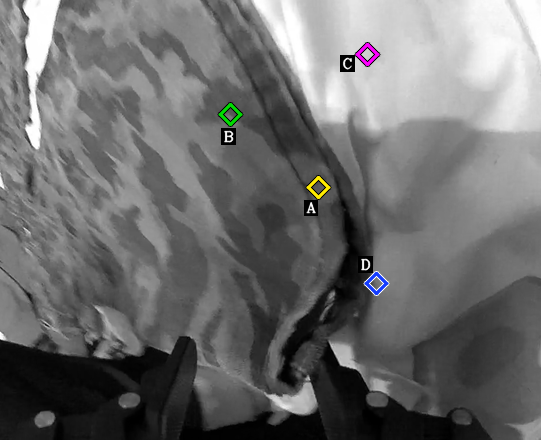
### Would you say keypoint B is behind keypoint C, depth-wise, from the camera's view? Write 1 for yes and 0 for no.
1

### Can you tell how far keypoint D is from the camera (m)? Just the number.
0.116

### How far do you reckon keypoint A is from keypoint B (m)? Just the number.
0.050

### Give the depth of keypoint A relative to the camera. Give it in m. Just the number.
0.112

